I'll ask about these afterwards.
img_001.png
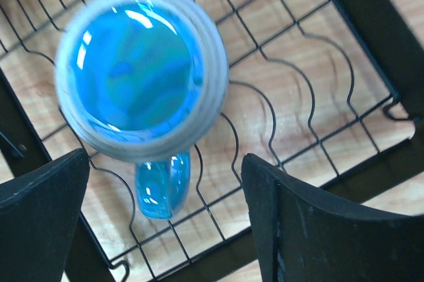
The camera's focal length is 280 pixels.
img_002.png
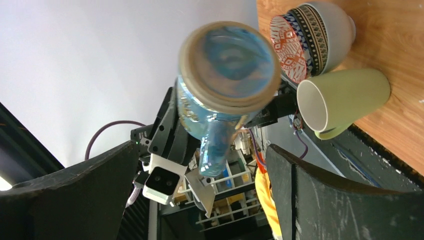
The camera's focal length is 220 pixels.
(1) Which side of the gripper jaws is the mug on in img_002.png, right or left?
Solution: right
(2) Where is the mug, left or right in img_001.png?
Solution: left
